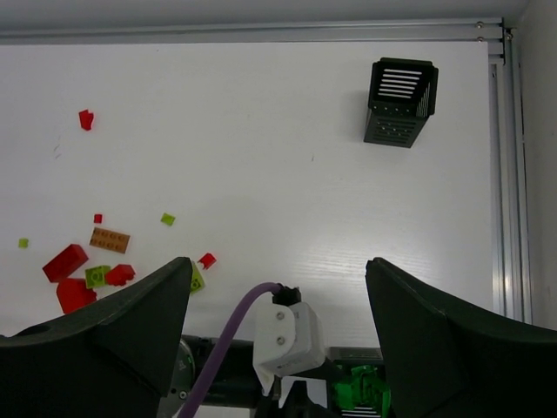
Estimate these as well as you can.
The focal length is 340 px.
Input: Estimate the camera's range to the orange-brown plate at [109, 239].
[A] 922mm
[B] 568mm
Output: [B] 568mm
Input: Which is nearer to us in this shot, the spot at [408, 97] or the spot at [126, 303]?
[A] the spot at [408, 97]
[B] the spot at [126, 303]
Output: [B] the spot at [126, 303]
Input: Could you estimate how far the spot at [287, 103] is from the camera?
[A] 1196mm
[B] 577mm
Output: [B] 577mm
